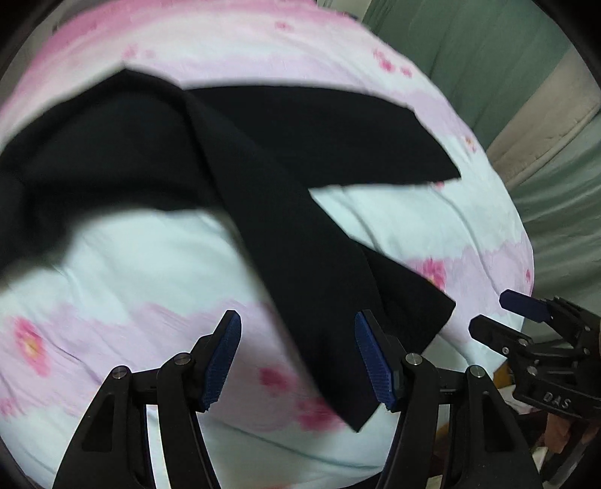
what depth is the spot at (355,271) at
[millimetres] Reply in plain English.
It's 209 millimetres away.
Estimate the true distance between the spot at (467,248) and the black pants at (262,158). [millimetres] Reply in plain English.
Best guess: 327 millimetres.
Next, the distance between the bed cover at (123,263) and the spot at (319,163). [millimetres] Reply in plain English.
My estimate is 225 millimetres.
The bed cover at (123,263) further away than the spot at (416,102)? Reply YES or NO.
NO
